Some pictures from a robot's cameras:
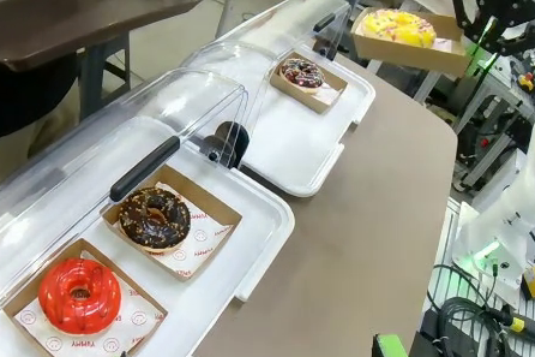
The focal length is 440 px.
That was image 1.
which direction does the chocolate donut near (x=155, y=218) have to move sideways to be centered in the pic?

Right.

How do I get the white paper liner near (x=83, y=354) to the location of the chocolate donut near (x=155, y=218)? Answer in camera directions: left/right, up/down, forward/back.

Right by 0.067 metres, up by 0.154 metres, forward by 0.133 metres.

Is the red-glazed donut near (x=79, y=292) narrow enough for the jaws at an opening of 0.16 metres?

Yes.

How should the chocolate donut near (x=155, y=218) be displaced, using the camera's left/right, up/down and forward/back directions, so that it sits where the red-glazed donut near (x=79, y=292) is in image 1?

Left by 0.081 metres, down by 0.091 metres, back by 0.092 metres.

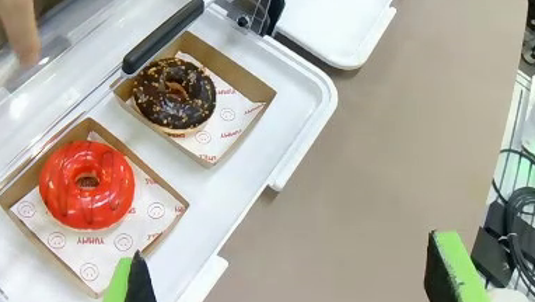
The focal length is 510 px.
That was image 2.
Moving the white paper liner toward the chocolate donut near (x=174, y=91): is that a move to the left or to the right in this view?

Right.

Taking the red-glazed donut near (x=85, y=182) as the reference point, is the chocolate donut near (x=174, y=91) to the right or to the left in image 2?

Right.

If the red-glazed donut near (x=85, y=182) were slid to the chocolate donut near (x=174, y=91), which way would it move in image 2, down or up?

Up.

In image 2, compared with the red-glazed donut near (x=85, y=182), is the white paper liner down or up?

Down.

